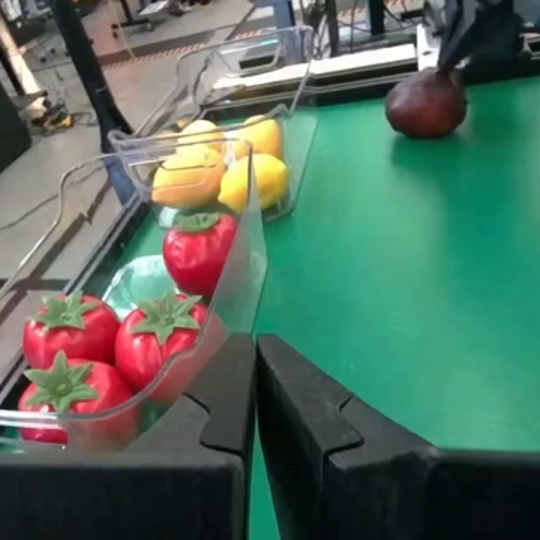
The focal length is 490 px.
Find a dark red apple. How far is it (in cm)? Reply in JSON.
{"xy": [428, 96], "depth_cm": 47.0}
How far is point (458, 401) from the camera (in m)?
0.275
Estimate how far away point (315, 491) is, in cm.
6.4
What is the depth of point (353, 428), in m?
0.064
